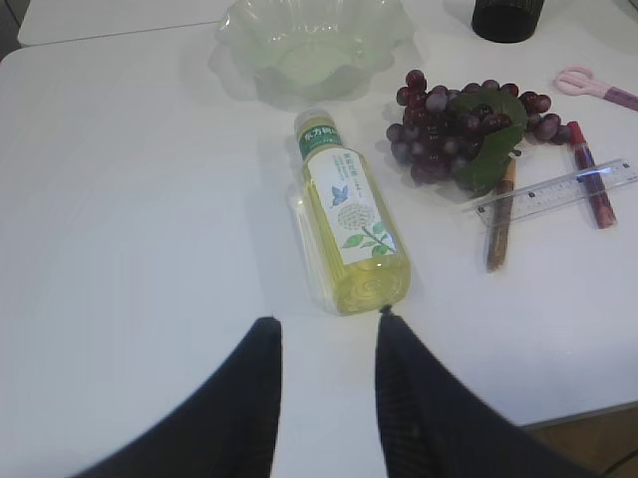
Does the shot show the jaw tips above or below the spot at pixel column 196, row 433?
above

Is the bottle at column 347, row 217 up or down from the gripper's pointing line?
down

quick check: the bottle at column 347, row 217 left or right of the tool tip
right

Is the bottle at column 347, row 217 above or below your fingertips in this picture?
above

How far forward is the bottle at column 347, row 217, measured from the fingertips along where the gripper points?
9.8 inches

